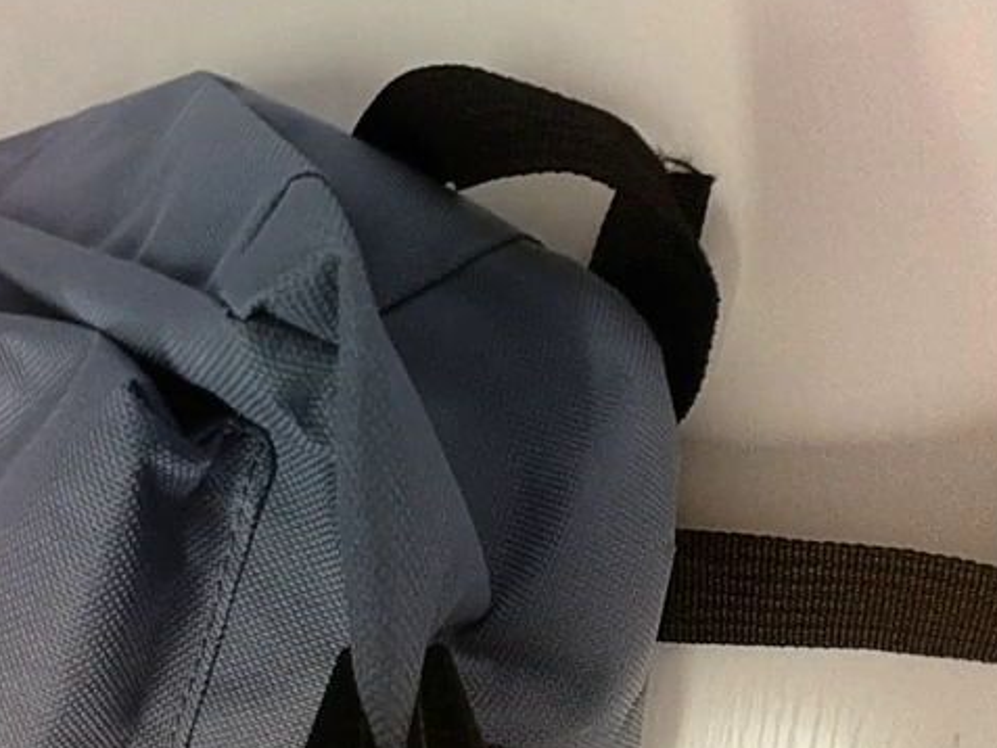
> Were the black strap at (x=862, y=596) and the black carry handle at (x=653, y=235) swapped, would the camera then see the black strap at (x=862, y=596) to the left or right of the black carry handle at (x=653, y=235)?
left
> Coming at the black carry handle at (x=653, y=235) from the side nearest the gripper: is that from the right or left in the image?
left
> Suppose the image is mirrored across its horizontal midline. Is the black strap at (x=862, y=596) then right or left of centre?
right
